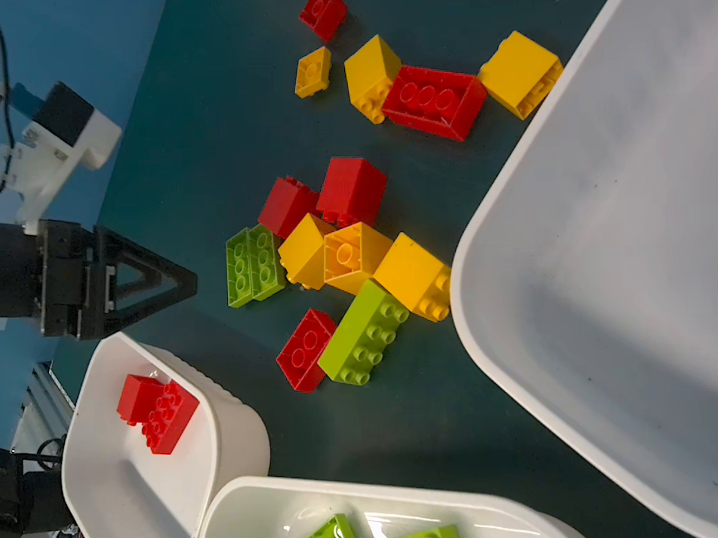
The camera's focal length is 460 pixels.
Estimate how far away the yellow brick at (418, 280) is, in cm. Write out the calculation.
True size ~ 3.1 cm
Edge pixels: (402, 303), (435, 258)
Size in pixels = sqrt((435 - 402)**2 + (303 - 258)**2) = 56 px
Depth = focal length * true size / size in pixels = 460 * 3.1 / 56 = 25.5 cm
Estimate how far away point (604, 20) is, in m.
0.194
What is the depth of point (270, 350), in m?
0.391
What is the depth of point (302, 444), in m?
0.346
